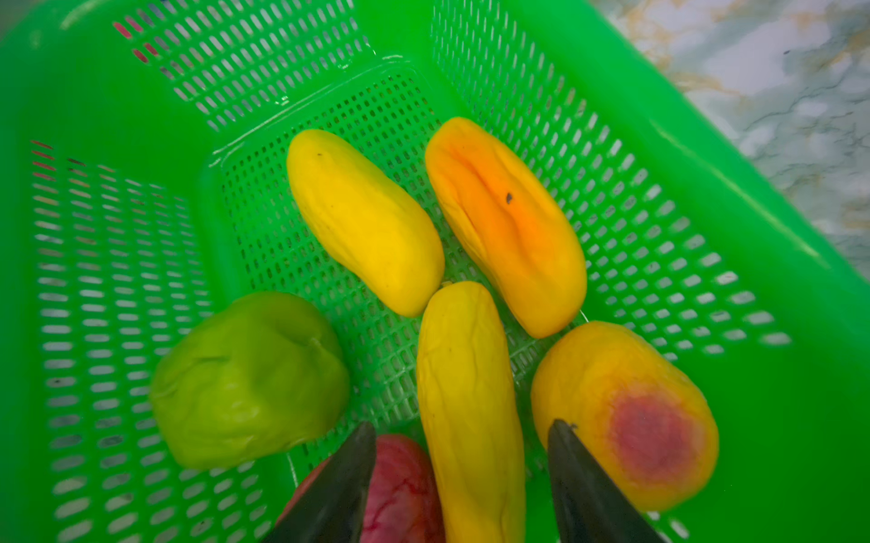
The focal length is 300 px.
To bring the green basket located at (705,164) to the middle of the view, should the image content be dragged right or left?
left
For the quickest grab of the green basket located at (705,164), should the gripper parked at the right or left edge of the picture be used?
right
